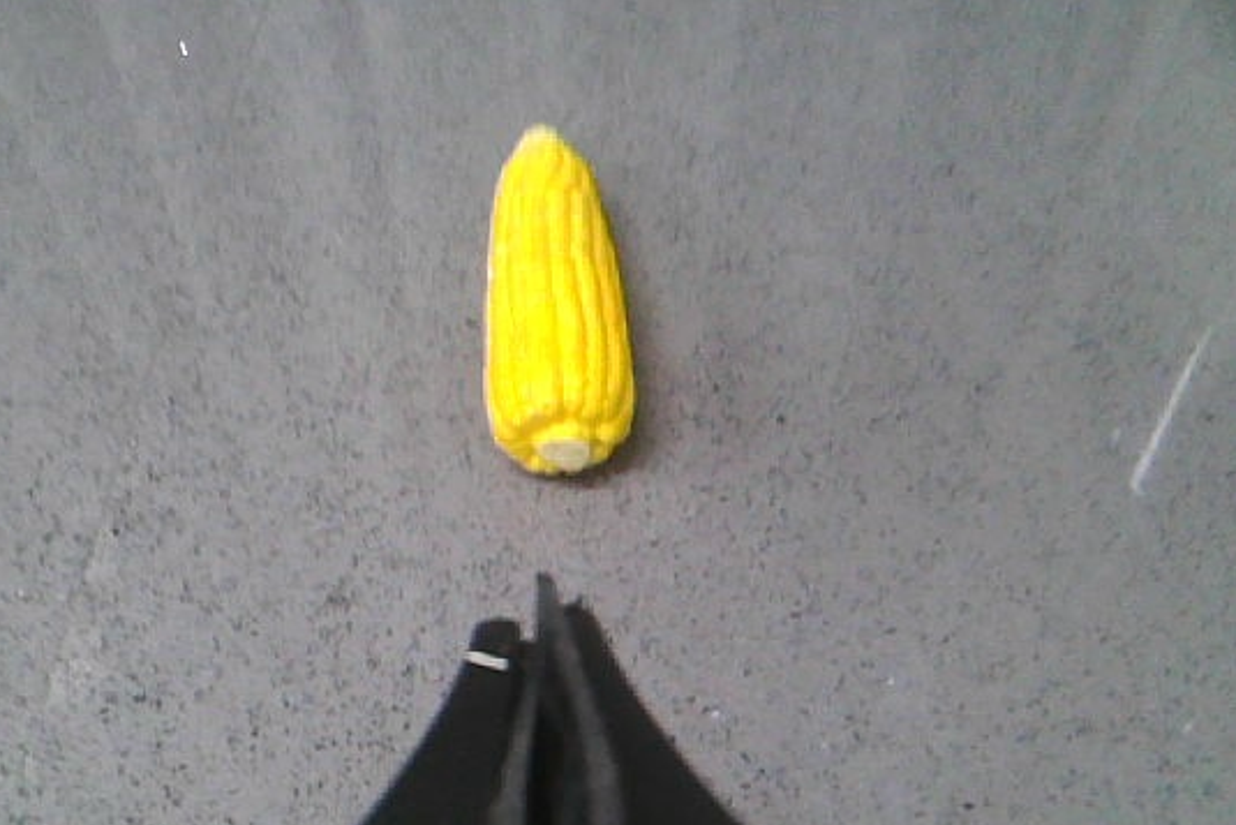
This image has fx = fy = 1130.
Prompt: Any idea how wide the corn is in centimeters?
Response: Roughly 4.9 cm.

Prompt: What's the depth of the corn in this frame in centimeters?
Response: Roughly 37.4 cm.

